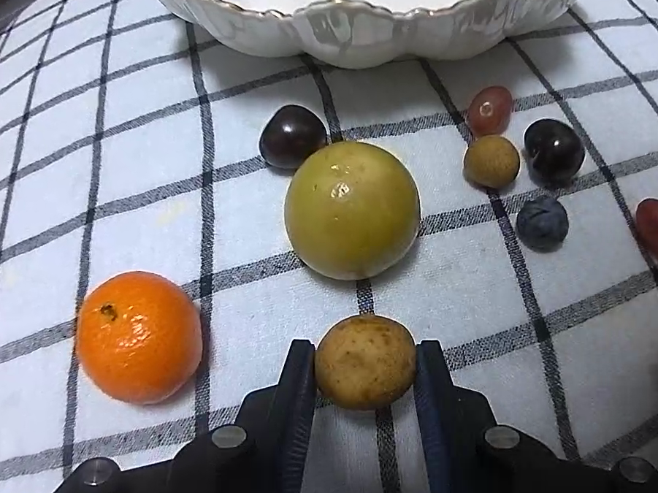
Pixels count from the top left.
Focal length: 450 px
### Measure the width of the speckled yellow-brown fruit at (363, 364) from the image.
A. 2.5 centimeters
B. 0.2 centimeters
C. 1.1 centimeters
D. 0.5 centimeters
A. 2.5 centimeters

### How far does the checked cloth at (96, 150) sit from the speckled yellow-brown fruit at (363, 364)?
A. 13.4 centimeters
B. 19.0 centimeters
B. 19.0 centimeters

